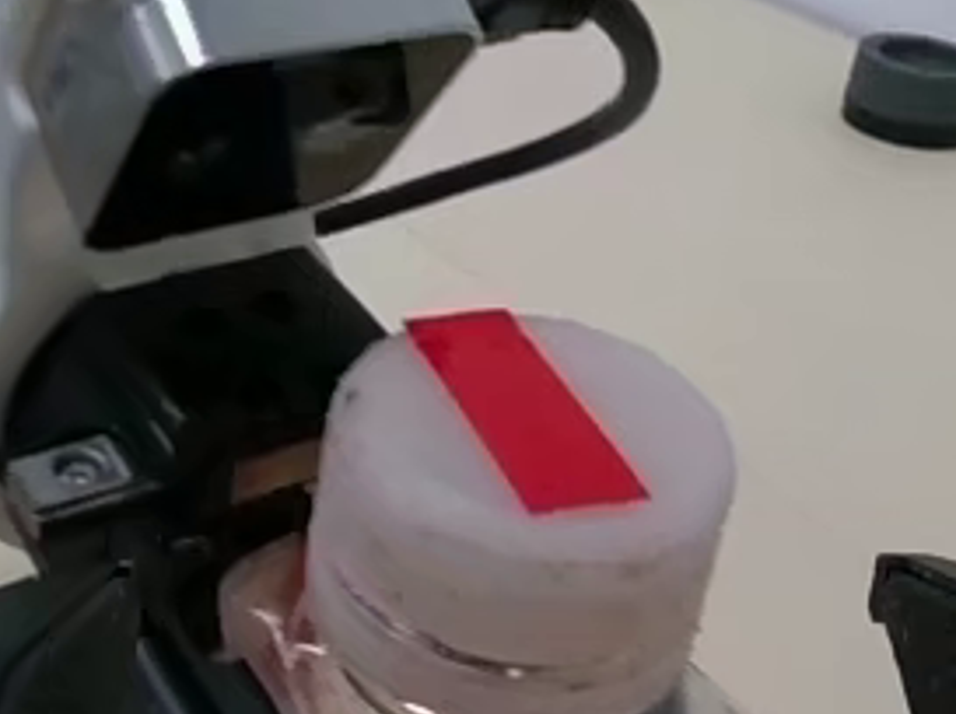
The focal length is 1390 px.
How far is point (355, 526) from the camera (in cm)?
13.2
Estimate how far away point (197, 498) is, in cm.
17.5
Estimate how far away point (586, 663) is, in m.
0.13
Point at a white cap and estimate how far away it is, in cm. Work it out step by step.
Pixel: (481, 610)
Edges: (318, 476), (709, 574)
Apparent size = √((709 - 318)² + (574 - 476)²) = 403 px
Real size ≈ 3.9 cm
Depth = focal length × real size / apparent size = 1390 × 3.9 / 403 = 13.5 cm
